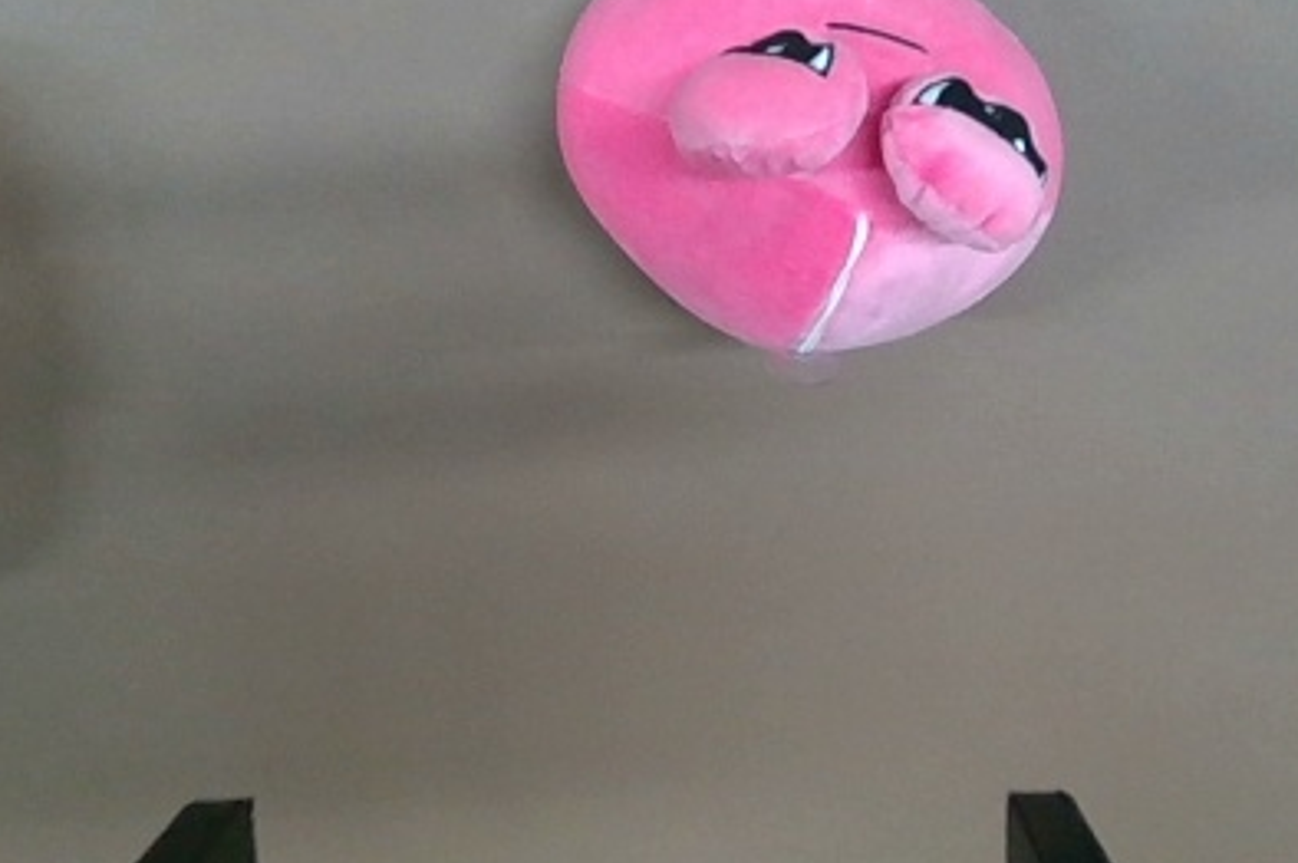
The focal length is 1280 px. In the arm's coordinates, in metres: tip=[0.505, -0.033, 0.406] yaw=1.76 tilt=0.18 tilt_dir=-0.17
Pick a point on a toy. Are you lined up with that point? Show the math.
Toy: pixel (808, 133)
Spot straight below the gripper: (727, 293)
Gap right in the image: about 0.026 m
Gap up in the image: about 0.063 m
Image right, in the arm's axes = (cos(yaw), sin(yaw)) = (cos(1.76), sin(1.76)) = (-0.188, 0.982)
Image up, in the arm's axes = (-sin(yaw), cos(yaw)) = (-0.982, -0.188)
Move = gap right * image right + gap up * image up = 0.026 * (-0.188, 0.982) + 0.063 * (-0.982, -0.188) = (-0.067, 0.014) m
Target = tip + move = (0.505, -0.033) + (-0.067, 0.014) = (0.438, -0.019) m
Distance to move = sqrt((-0.067)^2 + 0.014^2) = 0.068 m
Lined up (within 0.02 m)? 0.068 >= 0.02, so no
